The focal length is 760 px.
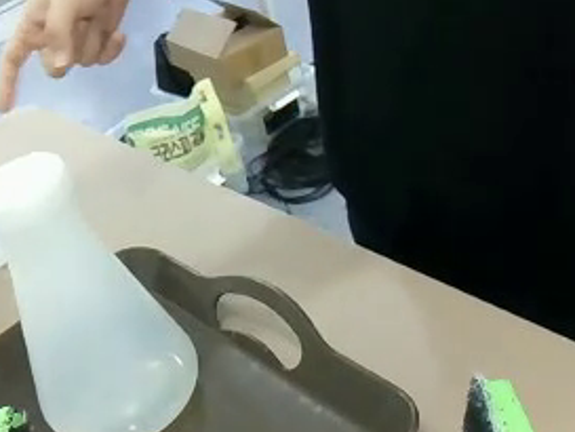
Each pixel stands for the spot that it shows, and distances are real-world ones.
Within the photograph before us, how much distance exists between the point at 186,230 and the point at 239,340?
149 millimetres

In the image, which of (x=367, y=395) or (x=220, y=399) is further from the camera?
(x=220, y=399)

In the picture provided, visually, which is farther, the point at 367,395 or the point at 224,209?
the point at 224,209

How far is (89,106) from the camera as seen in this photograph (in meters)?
3.034

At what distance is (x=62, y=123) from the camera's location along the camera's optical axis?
83.7cm

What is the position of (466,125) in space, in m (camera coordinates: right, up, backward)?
(0.110, 0.055, -0.458)

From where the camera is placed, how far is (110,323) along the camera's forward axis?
15.83 inches

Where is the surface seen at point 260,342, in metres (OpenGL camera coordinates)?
(-0.017, -0.080, -0.481)

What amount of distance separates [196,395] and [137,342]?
66 mm

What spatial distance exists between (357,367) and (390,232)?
0.566 feet

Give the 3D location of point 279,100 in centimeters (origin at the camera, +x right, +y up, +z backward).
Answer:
(-2.3, 35.1, -230.3)

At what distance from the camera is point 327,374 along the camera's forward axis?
0.433m

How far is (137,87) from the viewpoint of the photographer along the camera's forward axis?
10.070 feet

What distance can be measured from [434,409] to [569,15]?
229 mm

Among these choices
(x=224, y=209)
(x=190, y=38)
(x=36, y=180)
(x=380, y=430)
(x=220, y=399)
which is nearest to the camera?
(x=36, y=180)

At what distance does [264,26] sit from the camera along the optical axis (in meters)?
2.263

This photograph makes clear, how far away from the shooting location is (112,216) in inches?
25.73

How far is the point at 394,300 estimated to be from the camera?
0.492 meters

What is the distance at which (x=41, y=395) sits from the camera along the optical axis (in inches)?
16.61

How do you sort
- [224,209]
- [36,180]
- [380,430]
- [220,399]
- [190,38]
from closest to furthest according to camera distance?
[36,180] < [380,430] < [220,399] < [224,209] < [190,38]

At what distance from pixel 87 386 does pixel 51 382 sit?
0.021 m

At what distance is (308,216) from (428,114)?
157.9 cm

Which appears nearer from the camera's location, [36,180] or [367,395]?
[36,180]
